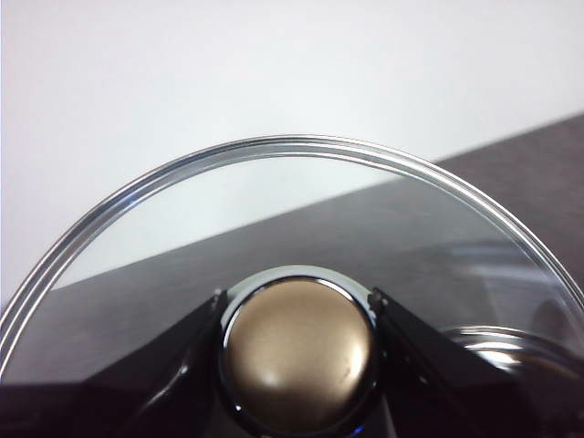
real distance pixel [383, 386] to the lid seen at [275, 210] (millimetres) = 731
closer to viewer pixel [4, 170] vs the lid seen at [275, 210] = pixel [4, 170]
distance between pixel [426, 270] and pixel [4, 170] (millimetres) = 689
greater camera distance (pixel [383, 386], pixel [451, 402]) = pixel [383, 386]
depth to pixel [427, 267] (millimetres) = 650
pixel [426, 270] z-depth (millimetres) = 646
lens-to-pixel [323, 250] distance (millimetres) = 732
sensor-to-pixel [2, 143] distance (millimetres) = 643
